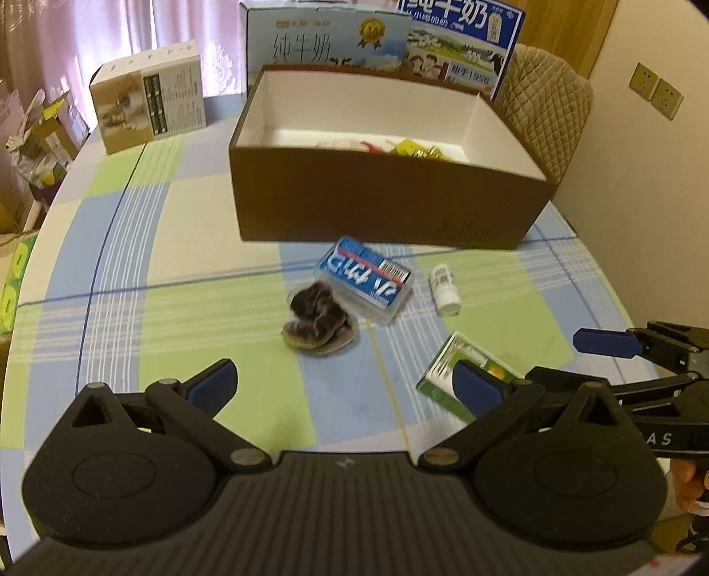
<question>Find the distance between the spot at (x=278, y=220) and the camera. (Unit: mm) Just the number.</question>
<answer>324</answer>
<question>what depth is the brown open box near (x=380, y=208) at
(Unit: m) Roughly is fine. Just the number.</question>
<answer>0.32</answer>
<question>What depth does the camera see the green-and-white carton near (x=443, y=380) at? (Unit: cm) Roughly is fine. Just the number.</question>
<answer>25</answer>
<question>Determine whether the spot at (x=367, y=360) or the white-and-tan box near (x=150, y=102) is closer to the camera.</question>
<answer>spot at (x=367, y=360)</answer>
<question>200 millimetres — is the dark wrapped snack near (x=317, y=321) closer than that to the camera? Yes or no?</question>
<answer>no</answer>
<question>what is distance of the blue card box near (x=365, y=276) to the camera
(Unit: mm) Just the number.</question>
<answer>300</answer>
